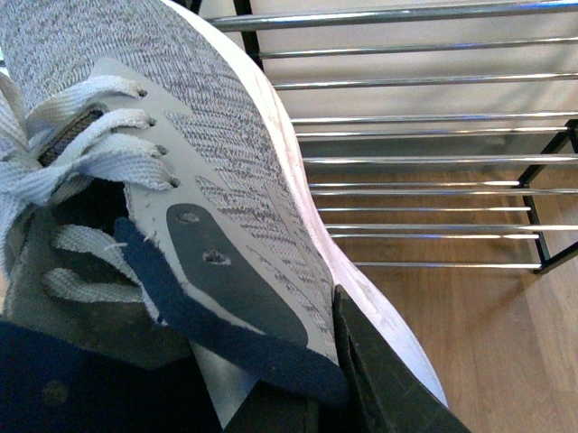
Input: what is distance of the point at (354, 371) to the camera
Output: 6.8 cm
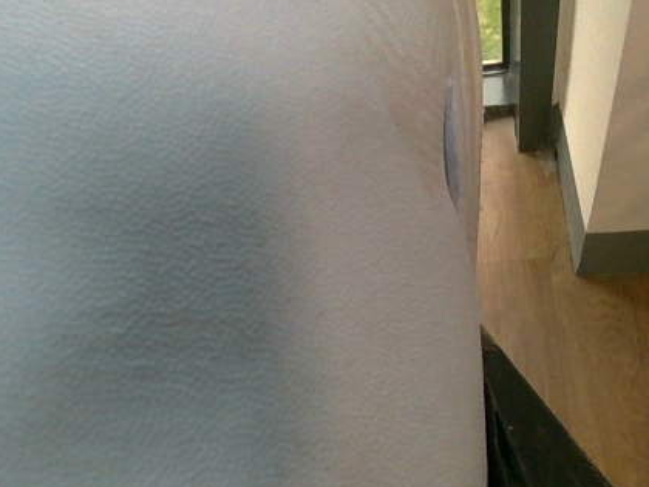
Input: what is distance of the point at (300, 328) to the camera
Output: 6.1 cm
